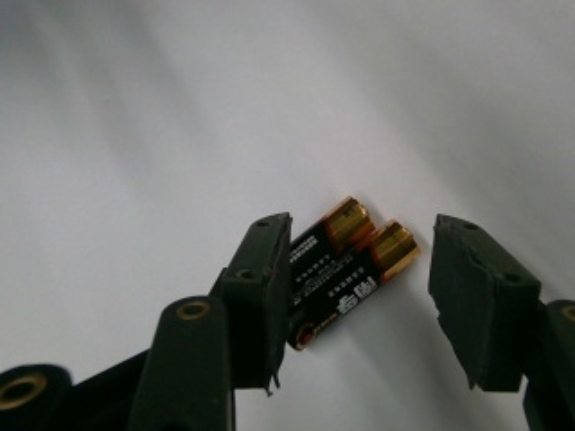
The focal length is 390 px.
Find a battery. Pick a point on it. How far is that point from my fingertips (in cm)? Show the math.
Where the fingertips would meet: pixel (354, 238), depth ≈ 11.2 cm
Battery: pixel (338, 290), depth ≈ 11.5 cm
Ahead = object depth - fingertip depth = 11.5 - 11.2 = 0.3 cm
Right of the fingertips ≈ -0.4 cm
Down from the fingertips ≈ 1.5 cm
Distance = √(ahead² + right² + down²) = √(0.3² + (-0.4)² + 1.5²) = 1.6 cm
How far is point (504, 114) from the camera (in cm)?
13.7
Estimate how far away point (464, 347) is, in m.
0.078
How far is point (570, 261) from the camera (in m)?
0.118
